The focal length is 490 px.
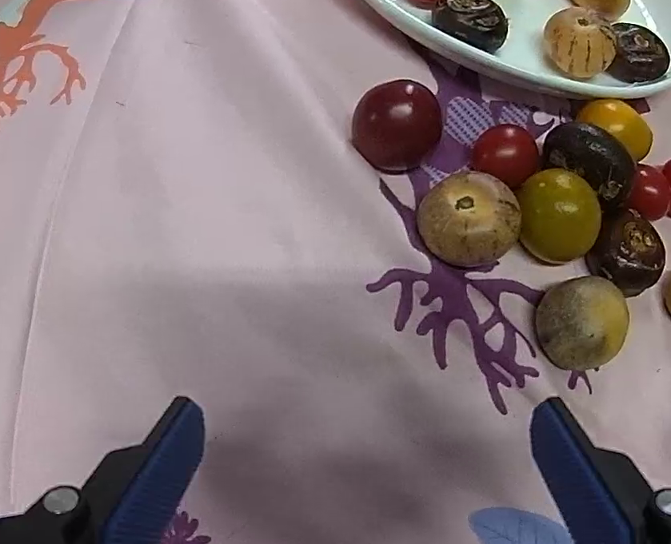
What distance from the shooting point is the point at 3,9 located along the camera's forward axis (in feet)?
0.830

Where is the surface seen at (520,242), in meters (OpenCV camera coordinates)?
(0.084, -0.014, 0.213)

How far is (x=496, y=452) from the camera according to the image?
182mm

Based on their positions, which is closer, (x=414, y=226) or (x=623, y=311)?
(x=623, y=311)

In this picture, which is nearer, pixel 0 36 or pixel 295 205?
pixel 295 205

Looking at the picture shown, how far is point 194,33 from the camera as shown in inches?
9.56

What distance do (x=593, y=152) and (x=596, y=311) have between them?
7.0 cm

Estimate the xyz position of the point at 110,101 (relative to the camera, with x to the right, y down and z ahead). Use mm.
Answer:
(-117, -87, 226)

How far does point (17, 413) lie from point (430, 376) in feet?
0.586

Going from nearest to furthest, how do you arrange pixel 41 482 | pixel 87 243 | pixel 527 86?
pixel 41 482, pixel 87 243, pixel 527 86

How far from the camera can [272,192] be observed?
0.214 metres

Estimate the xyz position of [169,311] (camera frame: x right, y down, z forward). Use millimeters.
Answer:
(-69, 16, 195)

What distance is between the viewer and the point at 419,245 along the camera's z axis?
204 mm

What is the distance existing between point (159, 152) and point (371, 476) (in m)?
0.170

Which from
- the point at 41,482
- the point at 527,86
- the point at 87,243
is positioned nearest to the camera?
the point at 41,482

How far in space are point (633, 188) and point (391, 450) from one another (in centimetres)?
15.8

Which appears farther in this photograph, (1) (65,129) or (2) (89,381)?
(1) (65,129)

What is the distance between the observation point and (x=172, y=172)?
0.215 metres

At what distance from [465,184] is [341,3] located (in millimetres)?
145

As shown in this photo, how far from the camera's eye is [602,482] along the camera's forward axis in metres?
0.077

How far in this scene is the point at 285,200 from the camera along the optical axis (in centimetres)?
21.3

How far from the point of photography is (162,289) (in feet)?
0.649

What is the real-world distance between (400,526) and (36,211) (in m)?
0.213
